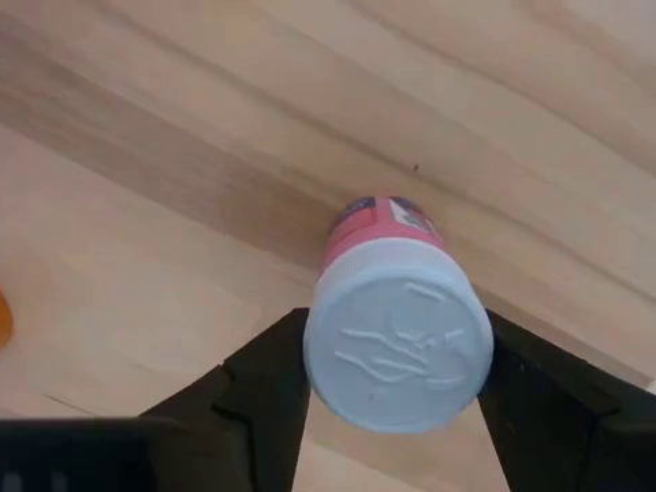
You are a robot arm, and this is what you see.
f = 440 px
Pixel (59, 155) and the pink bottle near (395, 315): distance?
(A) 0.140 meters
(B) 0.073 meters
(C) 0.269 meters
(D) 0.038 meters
(A) 0.140 meters
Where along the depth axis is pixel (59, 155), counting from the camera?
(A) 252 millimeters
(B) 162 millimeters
(B) 162 millimeters
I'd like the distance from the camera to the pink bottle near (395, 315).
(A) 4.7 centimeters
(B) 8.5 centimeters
(B) 8.5 centimeters
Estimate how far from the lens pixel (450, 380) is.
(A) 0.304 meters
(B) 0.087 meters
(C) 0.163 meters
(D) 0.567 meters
(B) 0.087 meters
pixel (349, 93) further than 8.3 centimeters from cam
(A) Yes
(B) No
(A) Yes
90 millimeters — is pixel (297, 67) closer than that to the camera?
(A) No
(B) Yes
(A) No
